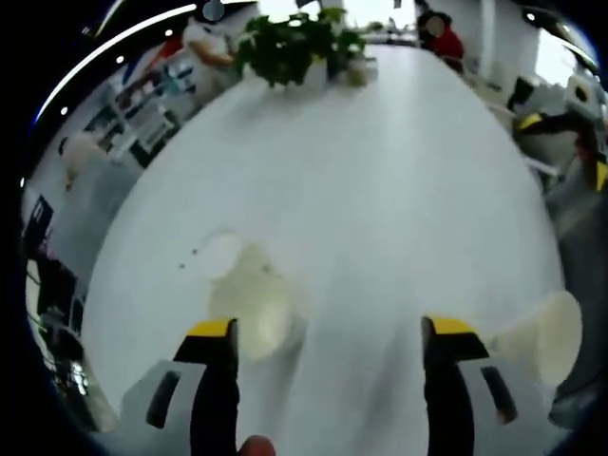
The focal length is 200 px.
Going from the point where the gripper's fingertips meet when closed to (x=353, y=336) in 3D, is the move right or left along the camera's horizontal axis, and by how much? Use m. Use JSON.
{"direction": "right", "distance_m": 0.032}

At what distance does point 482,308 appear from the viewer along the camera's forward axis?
0.166m

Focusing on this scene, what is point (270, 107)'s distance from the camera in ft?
1.663

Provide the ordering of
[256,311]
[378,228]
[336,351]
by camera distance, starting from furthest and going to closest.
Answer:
[378,228] > [336,351] > [256,311]

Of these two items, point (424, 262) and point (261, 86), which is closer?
point (424, 262)

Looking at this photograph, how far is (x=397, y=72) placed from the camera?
56.8cm

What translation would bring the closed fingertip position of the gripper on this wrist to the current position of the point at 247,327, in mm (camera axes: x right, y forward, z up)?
(-56, 8, -20)

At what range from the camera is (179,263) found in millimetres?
269

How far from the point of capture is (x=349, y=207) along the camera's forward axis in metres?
0.265

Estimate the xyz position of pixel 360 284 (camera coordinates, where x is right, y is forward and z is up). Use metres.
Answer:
(0.038, 0.211, -0.055)

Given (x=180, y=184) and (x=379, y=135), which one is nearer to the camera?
(x=379, y=135)

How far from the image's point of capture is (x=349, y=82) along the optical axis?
19.56 inches

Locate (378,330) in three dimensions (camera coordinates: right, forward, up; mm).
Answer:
(54, 183, -97)

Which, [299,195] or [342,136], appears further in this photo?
[342,136]

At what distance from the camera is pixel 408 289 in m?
0.198

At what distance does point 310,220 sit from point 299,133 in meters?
0.230

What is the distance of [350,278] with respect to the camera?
0.711 feet

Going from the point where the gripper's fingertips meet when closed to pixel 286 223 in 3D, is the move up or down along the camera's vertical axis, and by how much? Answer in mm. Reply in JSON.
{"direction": "up", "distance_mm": 64}

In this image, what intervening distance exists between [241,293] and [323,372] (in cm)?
11.5

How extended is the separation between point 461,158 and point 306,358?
38.5 centimetres

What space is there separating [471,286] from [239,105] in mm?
828

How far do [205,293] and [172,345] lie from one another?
10.8 centimetres

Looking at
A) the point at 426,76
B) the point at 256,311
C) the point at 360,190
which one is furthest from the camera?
the point at 426,76

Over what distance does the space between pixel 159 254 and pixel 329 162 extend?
14.26 inches

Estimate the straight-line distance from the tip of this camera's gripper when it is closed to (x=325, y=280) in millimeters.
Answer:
96

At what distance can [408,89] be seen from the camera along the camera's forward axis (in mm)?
457

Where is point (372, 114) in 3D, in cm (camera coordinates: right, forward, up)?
(10.7, 38.7, 26.6)
